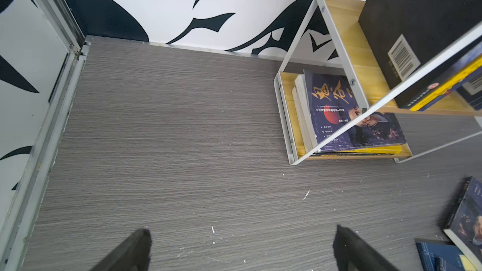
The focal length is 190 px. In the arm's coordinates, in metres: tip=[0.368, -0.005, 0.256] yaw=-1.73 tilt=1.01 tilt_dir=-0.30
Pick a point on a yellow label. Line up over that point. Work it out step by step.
Yellow label: pixel (452, 80)
Going straight down, the gripper lands at: (205, 247)
Gap right in the image ≈ 0.205 m
Gap up in the image ≈ 0.128 m
Image right, in the arm's axes = (cos(yaw), sin(yaw)) = (cos(-1.73), sin(-1.73)) = (-0.159, -0.987)
Image up, in the arm's axes = (-sin(yaw), cos(yaw)) = (0.987, -0.159)
Move = gap right × image right + gap up × image up = 0.205 × (-0.159, -0.987) + 0.128 × (0.987, -0.159) = (0.094, -0.223) m
Target = tip + move = (0.368, -0.005) + (0.094, -0.223) = (0.462, -0.228) m
Length of the move = √(0.094² + (-0.223)²) = 0.242 m
Already lined up (within 0.02 m)? 0.242 ≥ 0.02, so no
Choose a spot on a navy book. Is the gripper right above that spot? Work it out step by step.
Navy book: pixel (334, 108)
Going straight down, the gripper lands at: (205, 247)
Gap right in the image ≈ 0.218 m
Gap up in the image ≈ 0.215 m
Image right, in the arm's axes = (cos(yaw), sin(yaw)) = (cos(-1.73), sin(-1.73)) = (-0.159, -0.987)
Image up, in the arm's axes = (-sin(yaw), cos(yaw)) = (0.987, -0.159)
Move = gap right × image right + gap up × image up = 0.218 × (-0.159, -0.987) + 0.215 × (0.987, -0.159) = (0.178, -0.249) m
Target = tip + move = (0.368, -0.005) + (0.178, -0.249) = (0.546, -0.254) m
Length of the move = √(0.178² + (-0.249)²) = 0.306 m
Lined up (within 0.02 m)? 0.306 ≥ 0.02, so no
